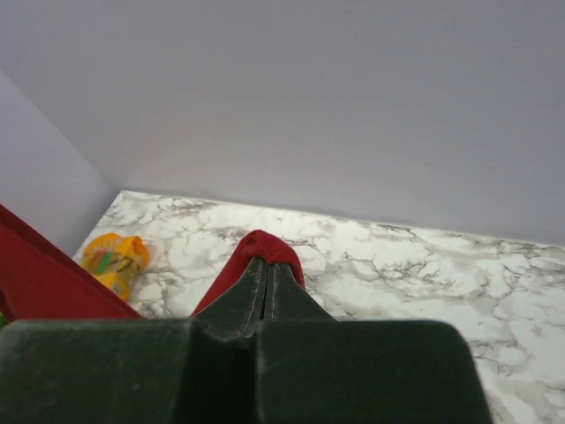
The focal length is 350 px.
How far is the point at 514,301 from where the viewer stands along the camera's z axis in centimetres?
55.5

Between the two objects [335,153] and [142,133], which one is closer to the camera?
[335,153]

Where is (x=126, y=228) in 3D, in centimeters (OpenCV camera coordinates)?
(-39.3, 3.6, 85.8)

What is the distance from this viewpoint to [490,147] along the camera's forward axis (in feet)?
1.61

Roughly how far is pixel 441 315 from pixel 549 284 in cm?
18.1

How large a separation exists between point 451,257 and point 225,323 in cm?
63.6

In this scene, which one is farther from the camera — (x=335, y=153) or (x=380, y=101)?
(x=335, y=153)

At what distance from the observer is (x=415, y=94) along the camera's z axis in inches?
18.13

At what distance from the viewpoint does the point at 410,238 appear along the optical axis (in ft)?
2.19

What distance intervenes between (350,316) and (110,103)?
61.0cm

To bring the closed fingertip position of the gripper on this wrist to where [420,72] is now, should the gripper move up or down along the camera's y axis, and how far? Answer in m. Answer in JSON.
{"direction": "up", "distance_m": 0.198}

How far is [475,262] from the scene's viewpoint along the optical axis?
24.00 inches

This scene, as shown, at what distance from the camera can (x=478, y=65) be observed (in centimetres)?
40.6

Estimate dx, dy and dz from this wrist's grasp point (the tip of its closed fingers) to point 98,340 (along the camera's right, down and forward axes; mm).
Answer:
(-12, -8, -116)

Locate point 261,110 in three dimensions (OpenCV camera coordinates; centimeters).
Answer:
(-3.8, -17.0, 57.1)

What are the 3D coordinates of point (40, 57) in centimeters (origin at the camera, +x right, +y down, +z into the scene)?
(-45.3, -28.9, 63.4)

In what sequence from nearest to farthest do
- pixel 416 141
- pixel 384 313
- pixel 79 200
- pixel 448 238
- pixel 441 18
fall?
pixel 441 18, pixel 416 141, pixel 384 313, pixel 448 238, pixel 79 200

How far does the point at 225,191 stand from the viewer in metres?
0.81

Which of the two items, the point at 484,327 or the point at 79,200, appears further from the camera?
the point at 79,200

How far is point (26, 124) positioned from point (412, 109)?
31.01 inches

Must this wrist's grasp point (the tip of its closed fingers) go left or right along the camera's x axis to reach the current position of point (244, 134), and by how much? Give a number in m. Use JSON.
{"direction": "left", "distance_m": 0.068}

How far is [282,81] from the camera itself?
0.51m

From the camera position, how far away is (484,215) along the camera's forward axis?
1.981ft

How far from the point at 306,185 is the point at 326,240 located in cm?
11.8

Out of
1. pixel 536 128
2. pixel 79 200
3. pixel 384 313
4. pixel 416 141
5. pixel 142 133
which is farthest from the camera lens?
pixel 79 200

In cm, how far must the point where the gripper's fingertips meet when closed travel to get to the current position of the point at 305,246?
56.5

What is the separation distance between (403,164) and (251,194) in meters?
0.35
